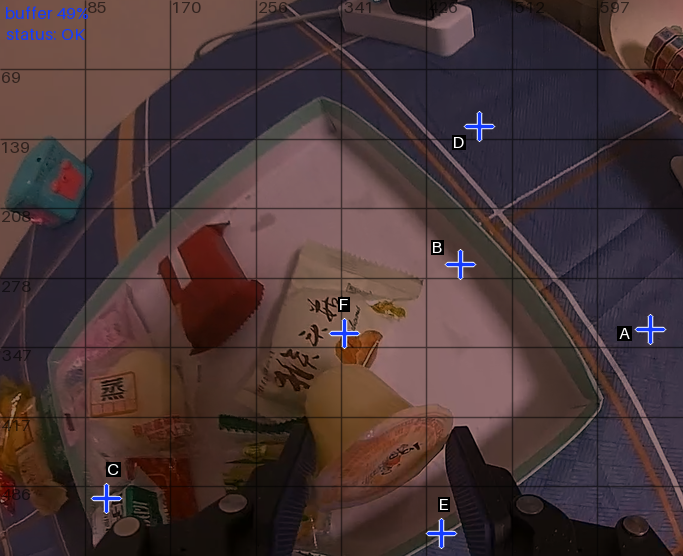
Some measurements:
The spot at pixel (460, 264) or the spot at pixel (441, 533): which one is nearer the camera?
The spot at pixel (441, 533)
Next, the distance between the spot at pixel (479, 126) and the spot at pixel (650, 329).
0.158m
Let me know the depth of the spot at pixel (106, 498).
0.128m
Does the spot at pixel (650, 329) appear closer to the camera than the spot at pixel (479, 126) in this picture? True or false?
True
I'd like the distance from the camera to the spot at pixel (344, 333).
0.165m
